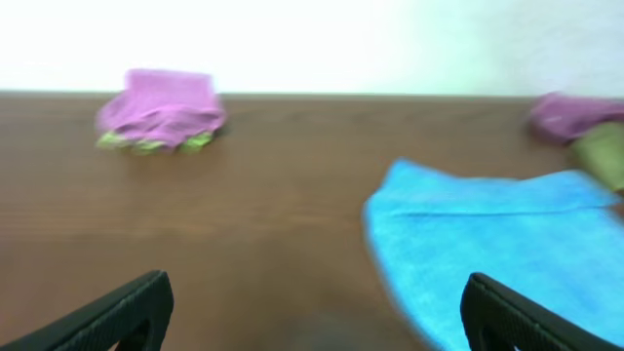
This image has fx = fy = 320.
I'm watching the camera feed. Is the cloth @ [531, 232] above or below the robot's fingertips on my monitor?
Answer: Above.
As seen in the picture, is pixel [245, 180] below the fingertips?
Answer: No.
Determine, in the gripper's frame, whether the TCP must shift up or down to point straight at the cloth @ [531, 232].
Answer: Down.
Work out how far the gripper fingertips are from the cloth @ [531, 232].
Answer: About 36 centimetres.
